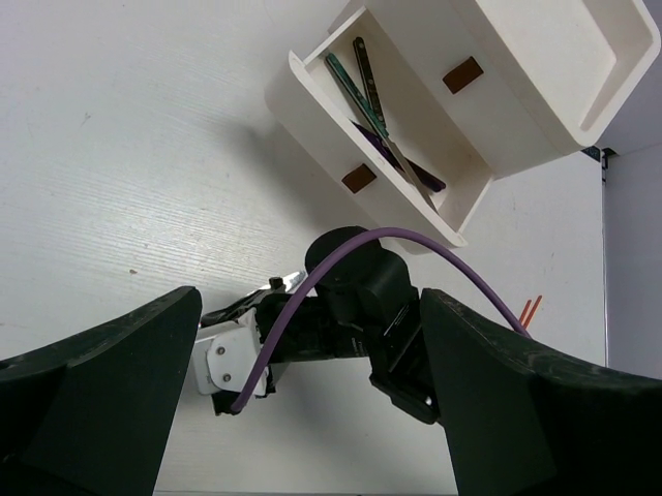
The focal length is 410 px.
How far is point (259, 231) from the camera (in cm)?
49.1
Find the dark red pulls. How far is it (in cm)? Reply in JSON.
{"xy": [462, 74], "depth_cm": 40.2}
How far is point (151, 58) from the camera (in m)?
0.462
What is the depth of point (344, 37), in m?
0.472
